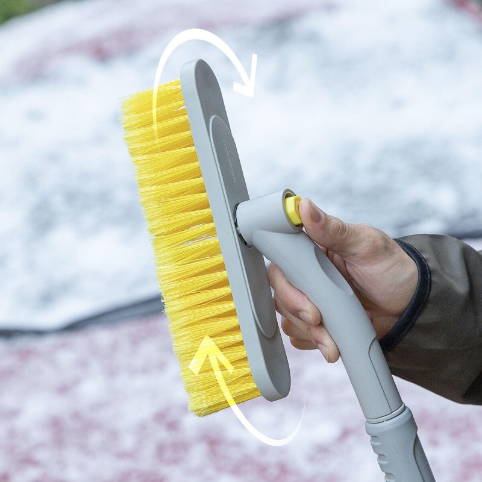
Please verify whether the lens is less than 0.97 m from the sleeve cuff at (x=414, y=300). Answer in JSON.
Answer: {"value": true}
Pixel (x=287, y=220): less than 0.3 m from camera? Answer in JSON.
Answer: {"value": false}
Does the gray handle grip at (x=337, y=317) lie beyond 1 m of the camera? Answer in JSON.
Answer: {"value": false}
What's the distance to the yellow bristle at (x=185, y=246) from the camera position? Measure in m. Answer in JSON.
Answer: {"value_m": 0.690}
